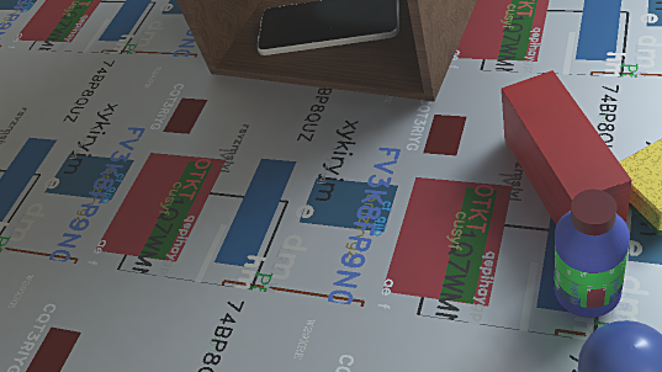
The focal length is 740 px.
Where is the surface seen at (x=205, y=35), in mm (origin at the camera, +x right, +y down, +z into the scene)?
(-135, -163, 813)

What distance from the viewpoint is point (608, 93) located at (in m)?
0.699

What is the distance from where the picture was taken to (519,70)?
0.744 meters

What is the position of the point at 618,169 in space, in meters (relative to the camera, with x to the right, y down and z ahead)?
(0.221, -0.013, 0.560)

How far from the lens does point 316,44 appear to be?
2.681 ft

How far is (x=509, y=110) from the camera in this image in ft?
2.099

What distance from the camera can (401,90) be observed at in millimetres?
751

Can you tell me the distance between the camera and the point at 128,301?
0.673 meters

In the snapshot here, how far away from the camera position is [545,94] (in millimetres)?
626

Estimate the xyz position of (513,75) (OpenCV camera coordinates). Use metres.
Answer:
(0.184, -0.111, 0.742)

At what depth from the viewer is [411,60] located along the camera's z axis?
2.544ft

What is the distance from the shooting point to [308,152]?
2.425ft
